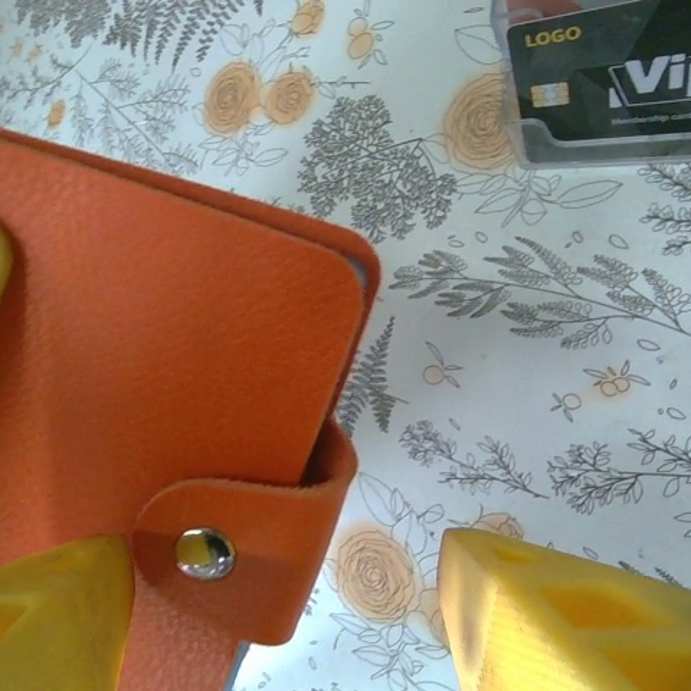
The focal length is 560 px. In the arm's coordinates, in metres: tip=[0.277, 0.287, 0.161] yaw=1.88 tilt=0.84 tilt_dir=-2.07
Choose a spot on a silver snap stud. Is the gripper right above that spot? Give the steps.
Silver snap stud: at (205, 552)
Spot straight below the gripper: (286, 559)
Offset right in the image ≈ -0.009 m
Offset up in the image ≈ 0.002 m
Image right, in the arm's axes = (cos(yaw), sin(yaw)) = (cos(1.88), sin(1.88)) = (-0.304, 0.953)
Image up, in the arm's axes = (-sin(yaw), cos(yaw)) = (-0.953, -0.304)
Move = offset right × image right + offset up × image up = -0.009 × (-0.304, 0.953) + 0.002 × (-0.953, -0.304) = (0.001, -0.009) m
Target = tip + move = (0.277, 0.287) + (0.001, -0.009) = (0.278, 0.278) m
Length of the move = √(0.001² + (-0.009)²) = 0.009 m
Lined up (within 0.02 m)? 0.009 < 0.02, so yes
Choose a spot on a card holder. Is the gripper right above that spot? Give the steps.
Card holder: at (144, 330)
Spot straight below the gripper: (286, 559)
Offset right in the image ≈ -0.007 m
Offset up in the image ≈ 0.036 m
Image right, in the arm's axes = (cos(yaw), sin(yaw)) = (cos(1.88), sin(1.88)) = (-0.304, 0.953)
Image up, in the arm's axes = (-sin(yaw), cos(yaw)) = (-0.953, -0.304)
Move = offset right × image right + offset up × image up = -0.007 × (-0.304, 0.953) + 0.036 × (-0.953, -0.304) = (-0.032, -0.018) m
Target = tip + move = (0.277, 0.287) + (-0.032, -0.018) = (0.245, 0.269) m
Length of the move = √((-0.032)² + (-0.018)²) = 0.037 m
Lined up (within 0.02 m)? 0.037 ≥ 0.02, so no
